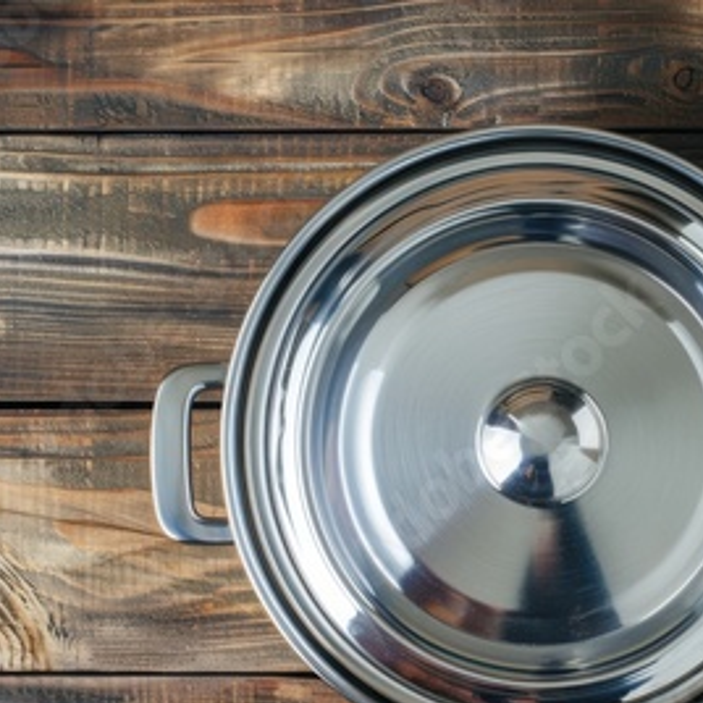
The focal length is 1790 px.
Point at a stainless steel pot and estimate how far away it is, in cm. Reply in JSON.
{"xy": [536, 444], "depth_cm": 71.9}
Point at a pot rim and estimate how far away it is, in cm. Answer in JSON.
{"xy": [271, 567], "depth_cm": 69.5}
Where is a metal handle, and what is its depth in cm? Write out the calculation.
Location: (179, 455)
Opposite edges: (179, 368), (184, 539)
Size in pixels = √((184 - 179)² + (539 - 368)²) = 171 px
Physical size ≈ 6.6 cm
Distance from the camera = focal length × physical size / size in pixels = 1790 × 6.6 / 171 = 69.1 cm
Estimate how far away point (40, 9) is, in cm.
74.7
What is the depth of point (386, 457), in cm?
73.2
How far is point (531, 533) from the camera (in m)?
0.728
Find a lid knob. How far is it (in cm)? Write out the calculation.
Location: (541, 441)
Opposite edges: (491, 481), (594, 402)
Size in pixels = √((594 - 491)² + (481 - 402)²) = 130 px
Physical size ≈ 5.2 cm
Distance from the camera = focal length × physical size / size in pixels = 1790 × 5.2 / 130 = 71.6 cm
